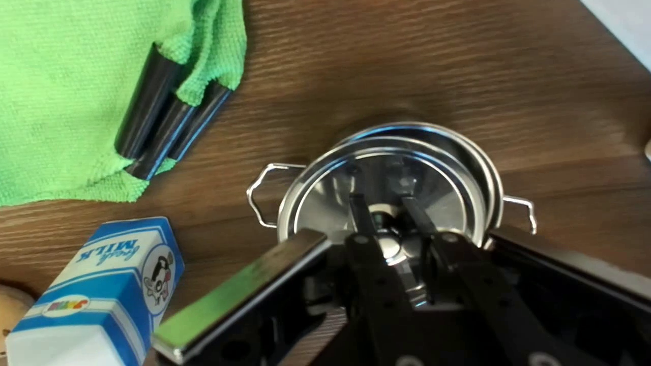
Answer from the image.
Estimate the distance between the camera and the spot at pixel (62, 156). [cm] Reply in plain English.
18.9 cm, roughly.
The spot at pixel (215, 353) — depth (cm)? Reply in plain English.
8.3 cm, roughly.
Ranking the spot at pixel (405, 89) and the spot at pixel (196, 28) by distance from the camera, which comes out farther? Reply in plain English.
Farther: the spot at pixel (405, 89)
What's the depth of the spot at pixel (562, 19) in this frame (cm)? Reply in plain English.
16.7 cm.
What's the camera depth reading for the spot at pixel (384, 169) (cm)? Reply in plain English.
16.6 cm, roughly.
